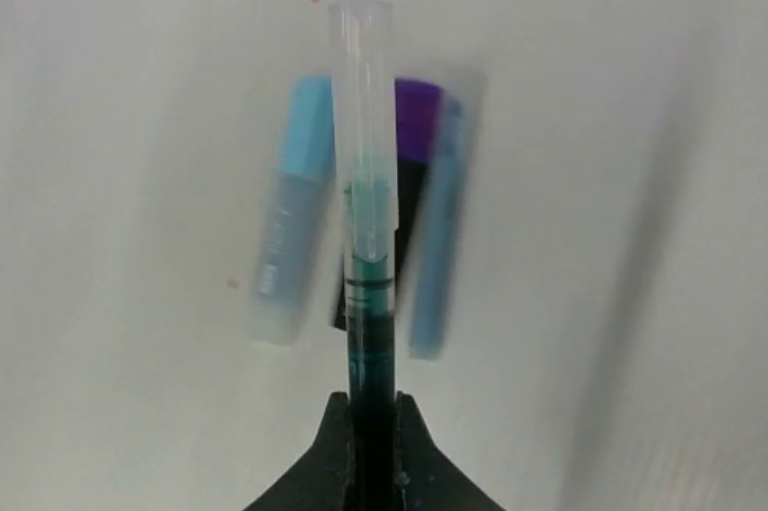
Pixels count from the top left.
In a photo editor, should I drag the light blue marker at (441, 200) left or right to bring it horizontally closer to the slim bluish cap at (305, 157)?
left
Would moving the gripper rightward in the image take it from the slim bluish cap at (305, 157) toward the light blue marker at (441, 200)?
yes
